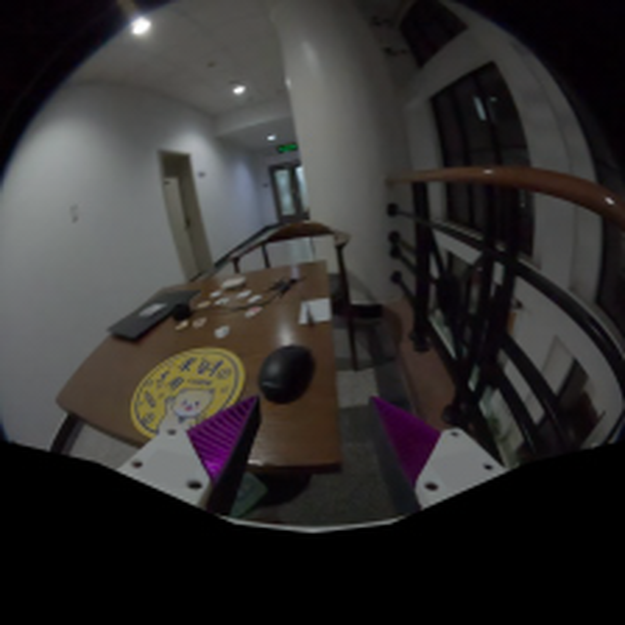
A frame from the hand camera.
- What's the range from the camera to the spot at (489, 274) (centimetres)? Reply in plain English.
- In this image, the depth of the spot at (489, 274) is roughly 56 centimetres.
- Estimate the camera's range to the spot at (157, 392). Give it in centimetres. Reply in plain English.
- The spot at (157, 392) lies at roughly 35 centimetres from the camera.
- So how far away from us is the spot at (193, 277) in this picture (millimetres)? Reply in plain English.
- From where the picture was taken, the spot at (193, 277) is about 3666 millimetres away.
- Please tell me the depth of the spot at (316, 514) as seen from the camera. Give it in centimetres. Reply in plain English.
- The spot at (316, 514) has a depth from the camera of 65 centimetres.
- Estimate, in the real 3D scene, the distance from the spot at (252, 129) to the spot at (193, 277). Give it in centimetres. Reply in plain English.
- A string stretched from the spot at (252, 129) to the spot at (193, 277) would measure 318 centimetres.
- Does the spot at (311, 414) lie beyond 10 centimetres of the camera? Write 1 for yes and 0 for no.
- 1
